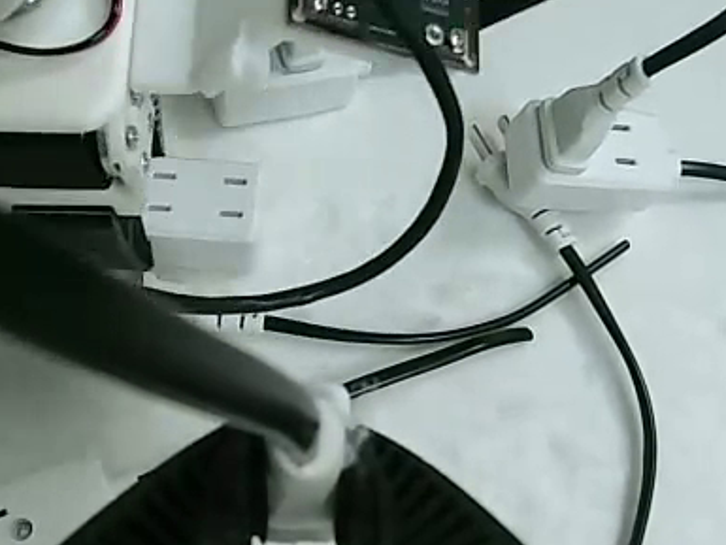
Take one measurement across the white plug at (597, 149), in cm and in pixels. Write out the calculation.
Physical size ≈ 5.7 cm
Opposite edges: (492, 190), (660, 126)
Size in the image = √((660 - 492)² + (190 - 126)²) = 180 px
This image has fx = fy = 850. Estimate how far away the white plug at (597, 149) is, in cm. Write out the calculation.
Distance from the camera = focal length × physical size / size in the image = 850 × 5.7 / 180 = 26.9 cm
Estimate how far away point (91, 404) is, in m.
0.253
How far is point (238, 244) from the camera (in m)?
0.257
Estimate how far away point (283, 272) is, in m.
0.274
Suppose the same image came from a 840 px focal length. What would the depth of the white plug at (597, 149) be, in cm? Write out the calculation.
Distance from the camera = focal length × physical size / size in the image = 840 × 5.7 / 180 = 26.6 cm
